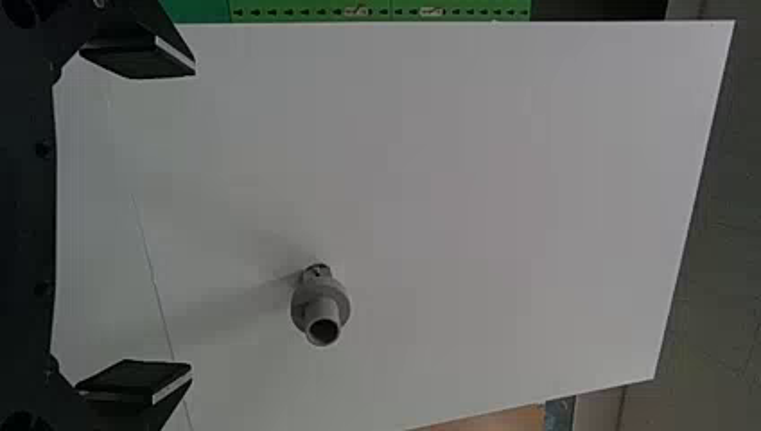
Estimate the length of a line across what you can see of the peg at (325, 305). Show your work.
Real span ≈ 6.4 cm
Endpoints: (291, 305), (349, 305)
Apparent span = 349 - 291 = 58 px
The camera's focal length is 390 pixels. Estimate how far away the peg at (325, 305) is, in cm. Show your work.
Distance = focal length * real span / apparent span = 390 * 6.4 / 58 = 43.0 cm
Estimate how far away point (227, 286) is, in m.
0.489
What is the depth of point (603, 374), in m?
0.690
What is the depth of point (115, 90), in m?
0.396
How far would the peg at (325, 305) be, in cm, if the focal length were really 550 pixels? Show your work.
Distance = focal length * real span / apparent span = 550 * 6.4 / 58 = 60.7 cm
